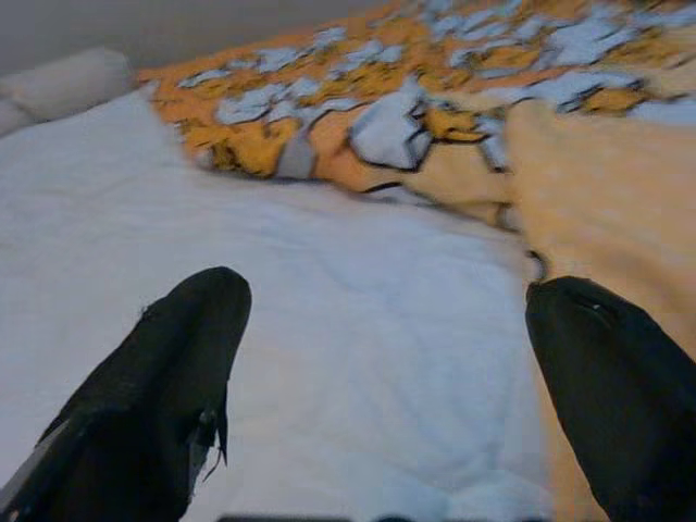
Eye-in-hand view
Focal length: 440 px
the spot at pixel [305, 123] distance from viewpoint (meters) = 0.54
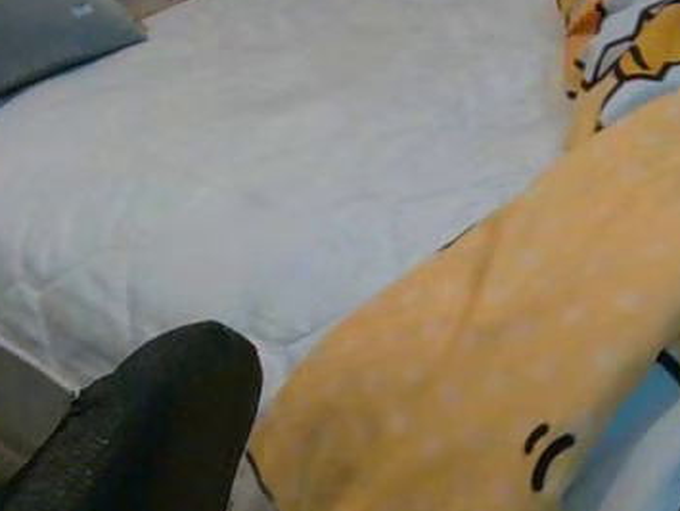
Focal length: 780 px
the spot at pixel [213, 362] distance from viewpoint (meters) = 0.09
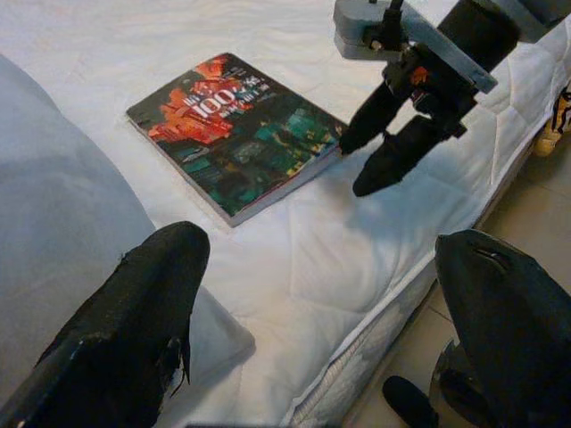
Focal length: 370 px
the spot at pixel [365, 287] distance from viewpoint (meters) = 0.33
